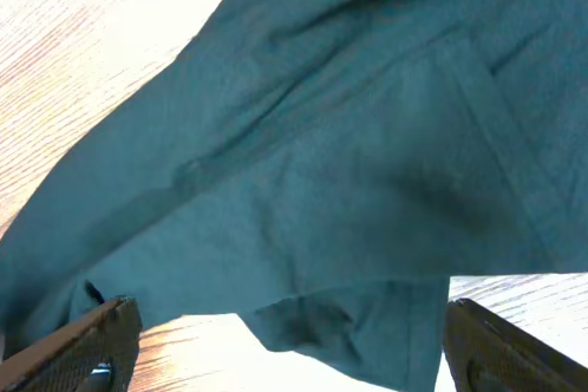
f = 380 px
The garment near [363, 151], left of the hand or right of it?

right

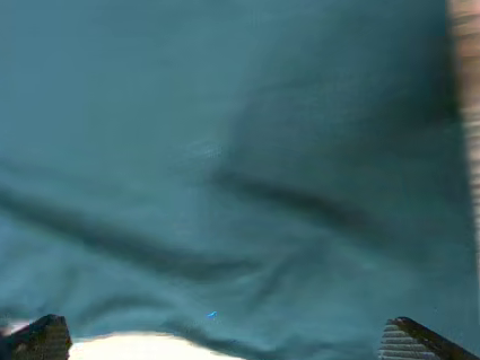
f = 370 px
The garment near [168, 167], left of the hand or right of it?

left

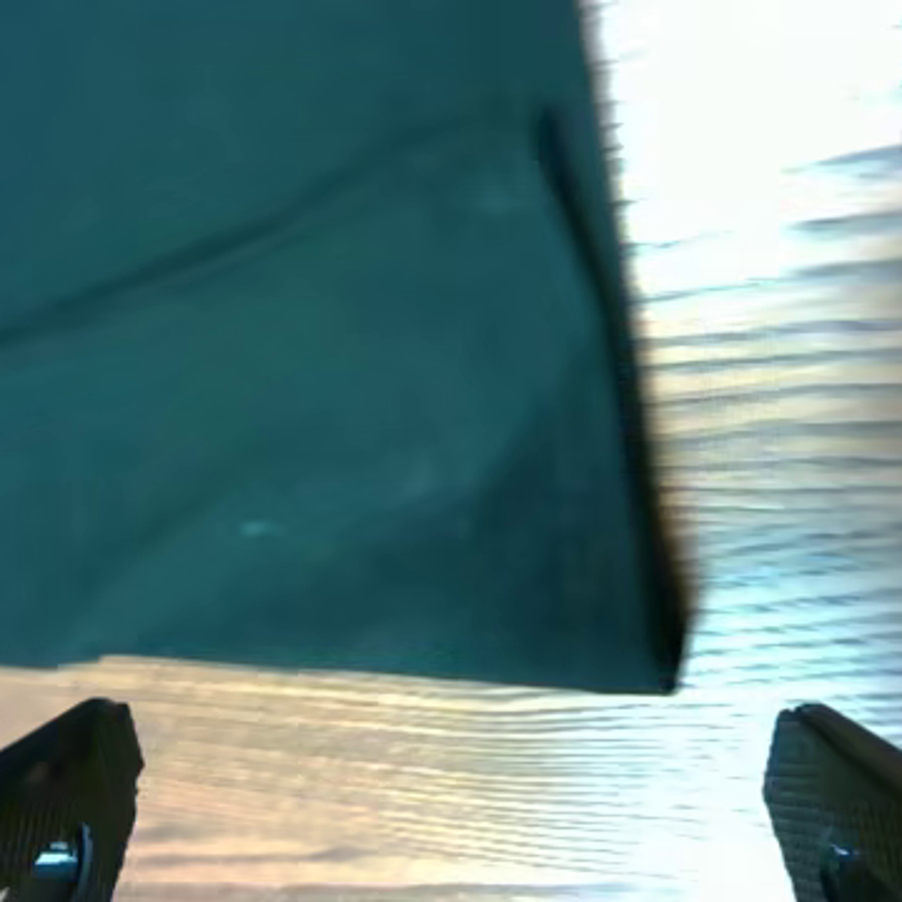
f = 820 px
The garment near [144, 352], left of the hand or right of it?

left

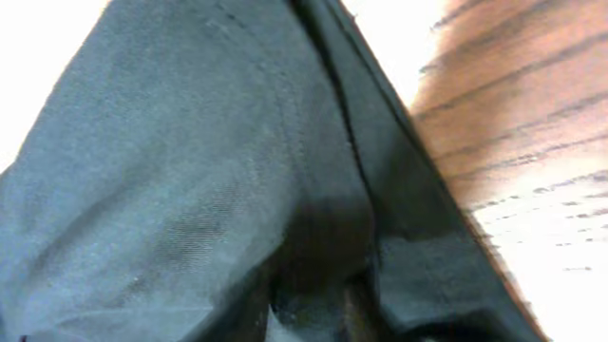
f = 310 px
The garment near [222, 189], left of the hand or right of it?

left

